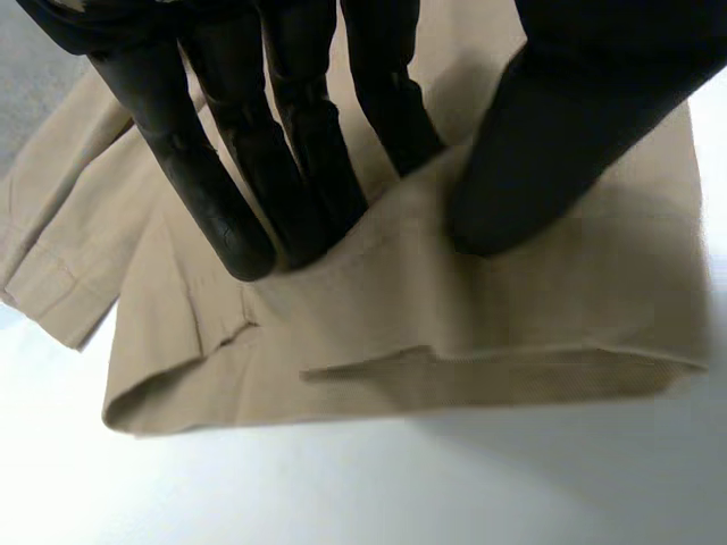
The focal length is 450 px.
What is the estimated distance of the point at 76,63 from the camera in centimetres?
60.0

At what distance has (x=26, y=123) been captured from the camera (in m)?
0.588

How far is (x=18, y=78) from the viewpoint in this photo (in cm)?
56.7

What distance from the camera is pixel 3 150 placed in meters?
0.582

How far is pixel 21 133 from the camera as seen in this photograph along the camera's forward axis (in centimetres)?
58.7

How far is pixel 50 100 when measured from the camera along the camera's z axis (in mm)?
596

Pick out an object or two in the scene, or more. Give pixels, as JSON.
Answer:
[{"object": "cloth", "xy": [511, 329]}]
